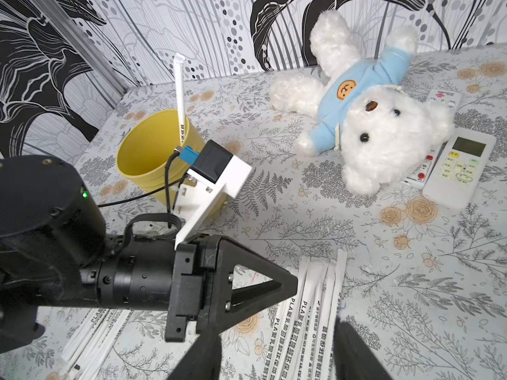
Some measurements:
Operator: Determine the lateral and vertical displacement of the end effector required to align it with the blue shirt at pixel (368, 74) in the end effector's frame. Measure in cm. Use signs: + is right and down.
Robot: [+12.7, -9.2]
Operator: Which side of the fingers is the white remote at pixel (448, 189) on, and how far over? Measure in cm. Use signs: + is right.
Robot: +23.3
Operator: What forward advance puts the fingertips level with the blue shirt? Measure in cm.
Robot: 31.7
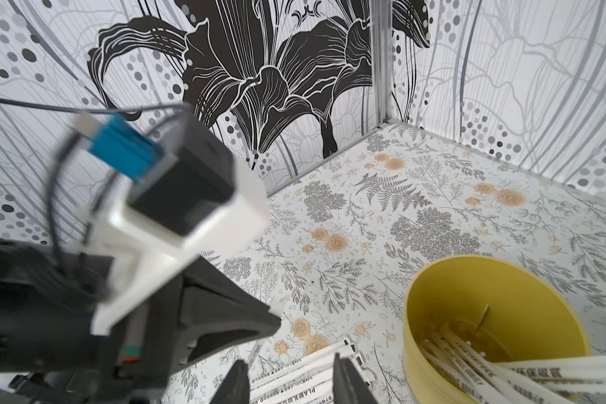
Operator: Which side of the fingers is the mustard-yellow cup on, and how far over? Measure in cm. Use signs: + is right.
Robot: +20.7
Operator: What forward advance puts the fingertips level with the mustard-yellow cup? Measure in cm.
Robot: 10.2
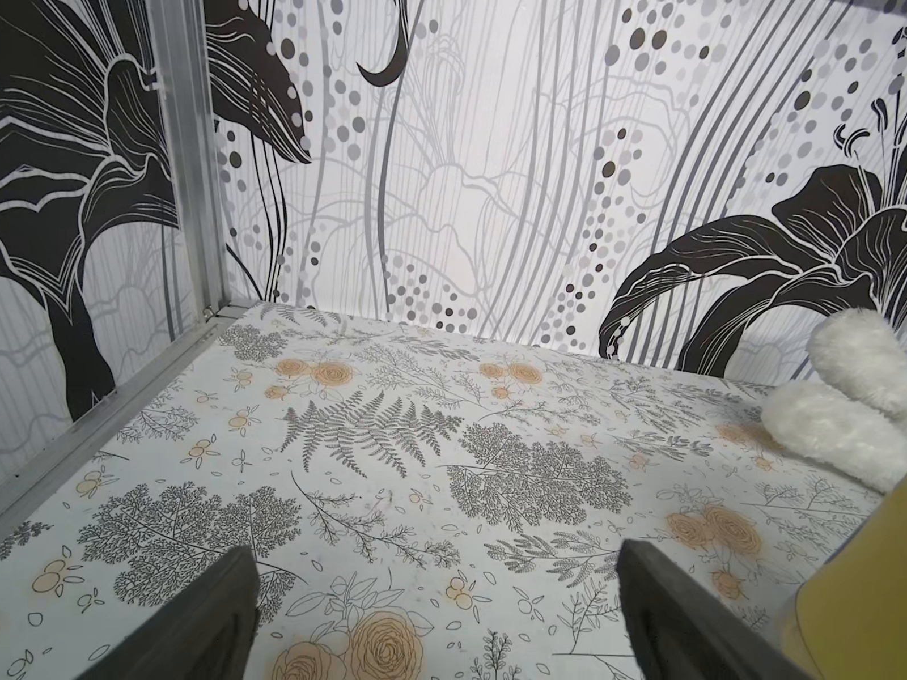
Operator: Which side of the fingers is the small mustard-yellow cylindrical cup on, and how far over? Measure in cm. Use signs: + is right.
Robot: +19.2
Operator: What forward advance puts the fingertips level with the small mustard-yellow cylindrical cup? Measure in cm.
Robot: 3.4
